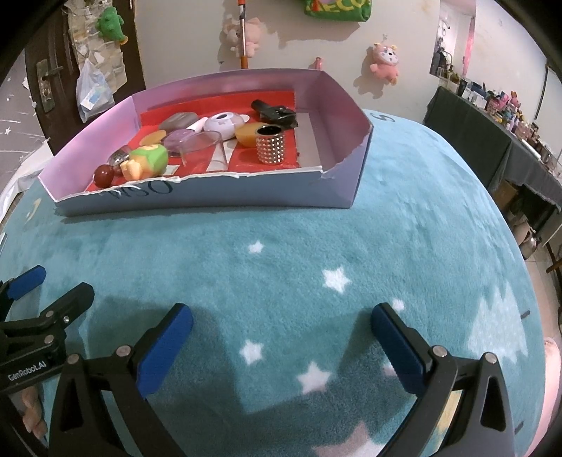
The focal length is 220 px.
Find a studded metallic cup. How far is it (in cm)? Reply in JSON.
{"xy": [269, 144], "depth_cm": 16.5}
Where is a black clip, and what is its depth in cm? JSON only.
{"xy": [276, 113], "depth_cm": 21.3}
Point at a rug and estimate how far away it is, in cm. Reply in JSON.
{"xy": [351, 246], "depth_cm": 13.5}
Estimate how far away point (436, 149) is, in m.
0.235
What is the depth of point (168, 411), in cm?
7.5
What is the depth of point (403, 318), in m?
0.105
